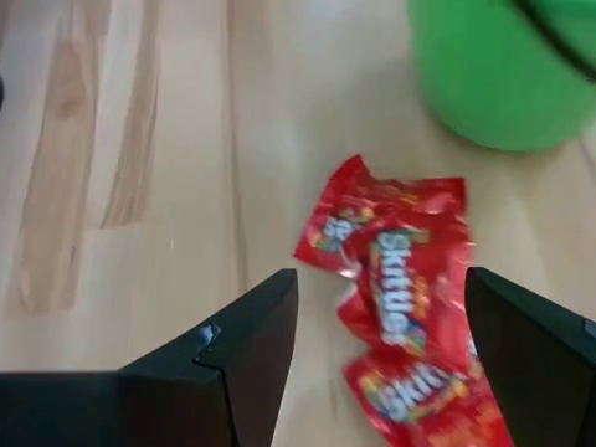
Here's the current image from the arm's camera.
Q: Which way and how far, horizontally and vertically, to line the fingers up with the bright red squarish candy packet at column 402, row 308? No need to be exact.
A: right: 1 cm; down: 5 cm
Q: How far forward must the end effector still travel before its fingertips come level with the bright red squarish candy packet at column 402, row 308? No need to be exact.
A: 7 cm
